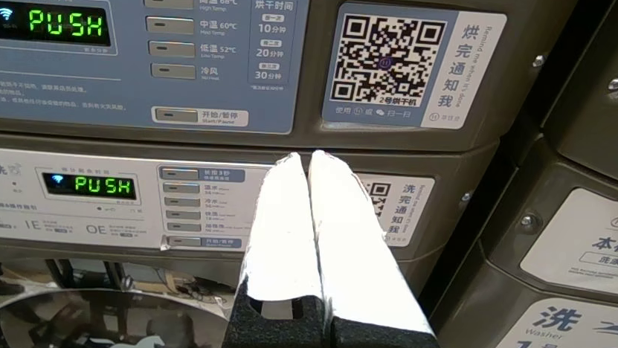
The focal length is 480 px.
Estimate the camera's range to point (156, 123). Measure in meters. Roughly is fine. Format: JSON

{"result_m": 0.33}

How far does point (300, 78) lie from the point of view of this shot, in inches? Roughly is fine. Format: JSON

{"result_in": 12}

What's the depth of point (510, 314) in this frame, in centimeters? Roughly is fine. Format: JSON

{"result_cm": 50}

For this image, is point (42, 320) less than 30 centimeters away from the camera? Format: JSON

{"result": false}

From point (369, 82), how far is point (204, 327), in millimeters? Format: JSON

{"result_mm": 369}

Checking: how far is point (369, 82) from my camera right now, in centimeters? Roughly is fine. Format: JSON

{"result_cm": 32}

